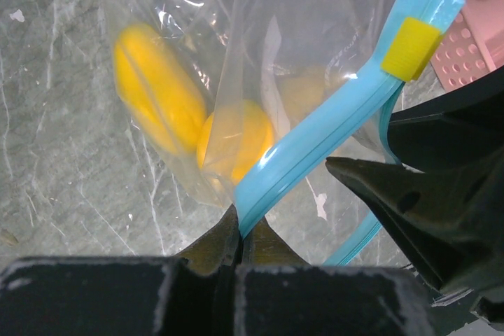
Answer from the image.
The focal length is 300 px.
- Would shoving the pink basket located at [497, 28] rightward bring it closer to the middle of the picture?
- no
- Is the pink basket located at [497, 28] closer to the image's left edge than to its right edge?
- no
